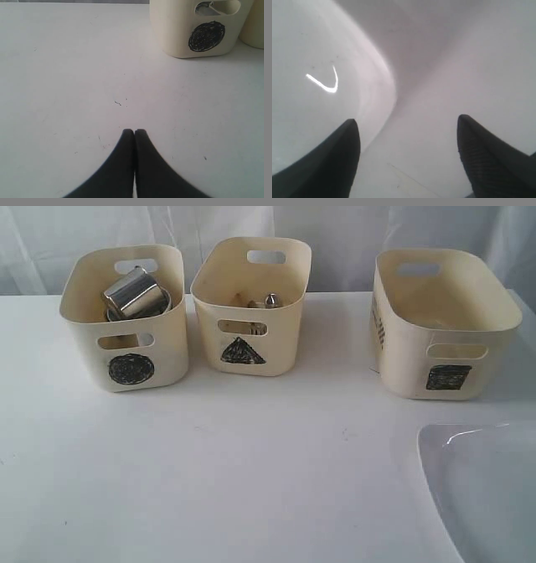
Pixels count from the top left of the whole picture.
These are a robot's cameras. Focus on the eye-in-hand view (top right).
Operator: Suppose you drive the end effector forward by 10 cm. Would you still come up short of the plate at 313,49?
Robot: no
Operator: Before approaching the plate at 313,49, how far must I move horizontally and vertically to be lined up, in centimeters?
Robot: left 7.3, then up 4.4
